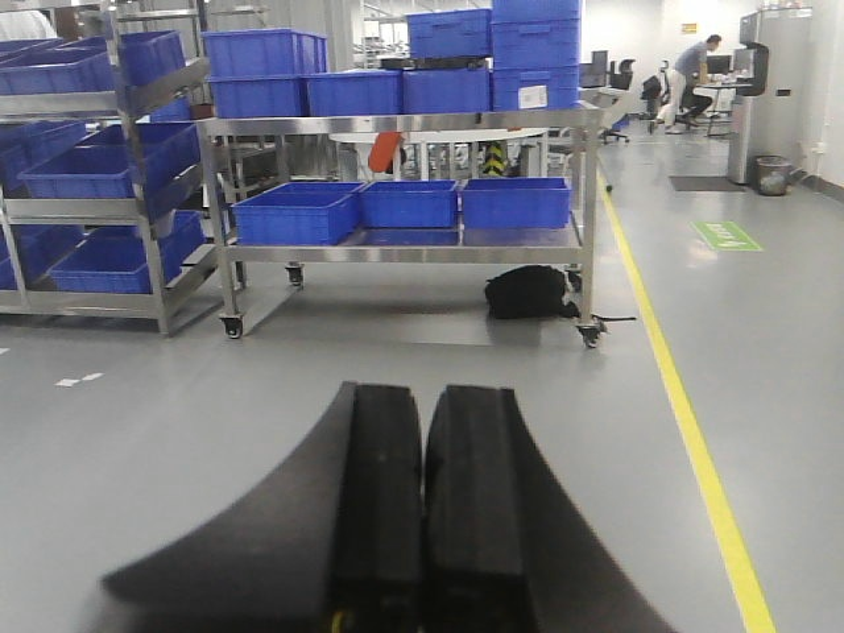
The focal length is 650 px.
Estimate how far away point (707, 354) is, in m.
2.285
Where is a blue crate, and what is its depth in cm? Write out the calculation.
Pixel: (393, 203)
Opposite edges: (361, 204), (456, 204)
Apparent size = 456 - 361 = 95 px
Actual size ≈ 39.4 cm
Distance from the camera = focal length · actual size / apparent size = 650 · 39.4 / 95 = 269.6 cm
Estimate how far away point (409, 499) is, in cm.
8.5
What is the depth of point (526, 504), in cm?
8.2
